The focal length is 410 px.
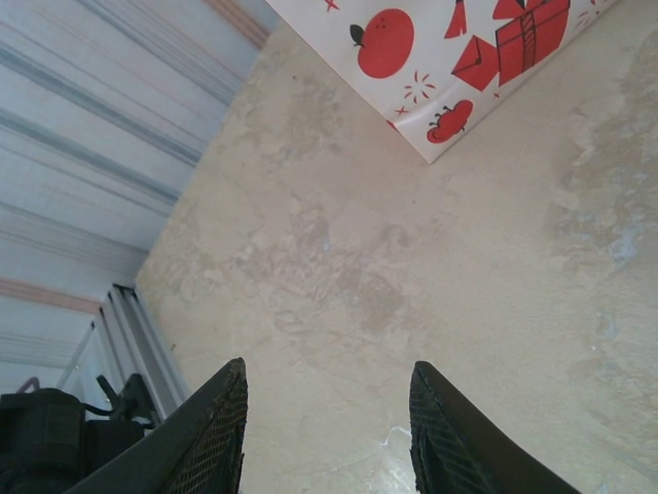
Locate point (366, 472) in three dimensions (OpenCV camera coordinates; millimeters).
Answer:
(27, 153, 270)

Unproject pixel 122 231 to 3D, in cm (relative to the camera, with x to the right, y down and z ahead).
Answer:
(-33.0, -2.2, 65.4)

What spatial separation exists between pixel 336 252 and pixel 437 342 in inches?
4.89

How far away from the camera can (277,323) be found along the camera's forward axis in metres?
0.377

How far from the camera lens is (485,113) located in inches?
11.60

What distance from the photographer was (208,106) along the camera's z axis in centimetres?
65.2

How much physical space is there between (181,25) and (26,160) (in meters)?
0.286

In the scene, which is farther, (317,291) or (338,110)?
(338,110)

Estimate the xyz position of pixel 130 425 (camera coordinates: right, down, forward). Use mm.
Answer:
(-211, 194, 432)

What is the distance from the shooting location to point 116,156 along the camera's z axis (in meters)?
0.605

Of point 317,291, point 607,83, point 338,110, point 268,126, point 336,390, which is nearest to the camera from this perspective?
point 607,83

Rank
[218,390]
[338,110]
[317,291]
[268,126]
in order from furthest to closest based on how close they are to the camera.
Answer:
[268,126]
[338,110]
[317,291]
[218,390]

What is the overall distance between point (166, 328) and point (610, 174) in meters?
0.485

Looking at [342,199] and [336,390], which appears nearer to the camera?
[336,390]

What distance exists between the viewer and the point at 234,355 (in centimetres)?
40.2

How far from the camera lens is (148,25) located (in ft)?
1.843

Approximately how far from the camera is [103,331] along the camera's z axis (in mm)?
638

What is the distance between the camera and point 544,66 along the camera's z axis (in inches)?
11.12

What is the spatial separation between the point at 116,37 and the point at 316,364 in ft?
1.701

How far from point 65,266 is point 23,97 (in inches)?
9.80

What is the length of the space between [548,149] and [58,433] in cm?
46.0

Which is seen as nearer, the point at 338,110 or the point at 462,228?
the point at 462,228

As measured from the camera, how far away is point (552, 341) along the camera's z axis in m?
0.224
